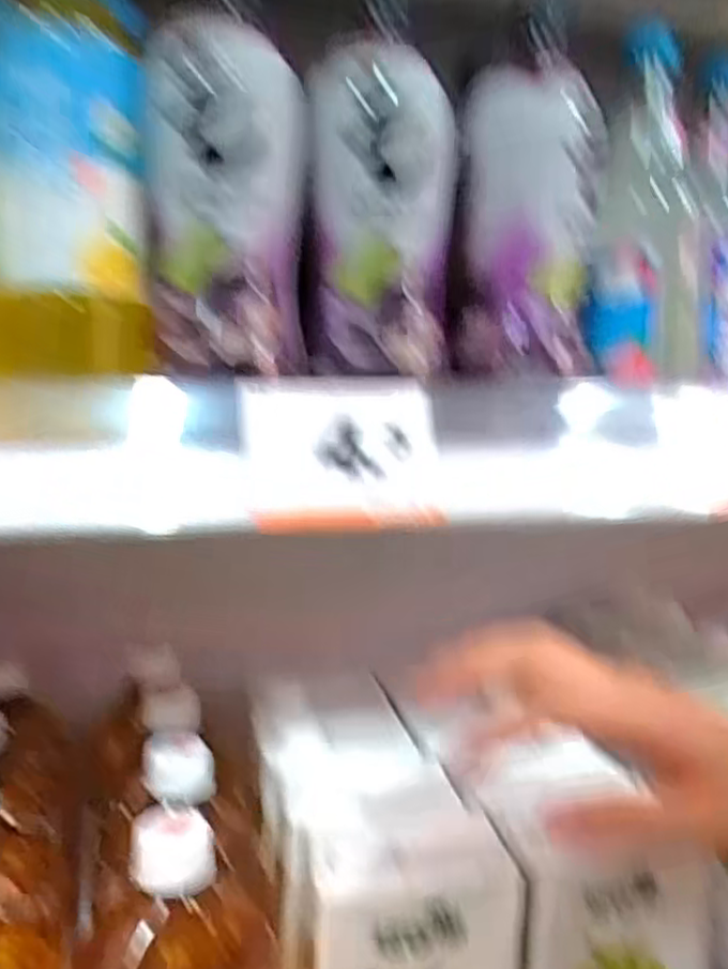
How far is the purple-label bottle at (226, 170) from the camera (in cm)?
33.7
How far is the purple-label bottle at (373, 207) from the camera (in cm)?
35.8
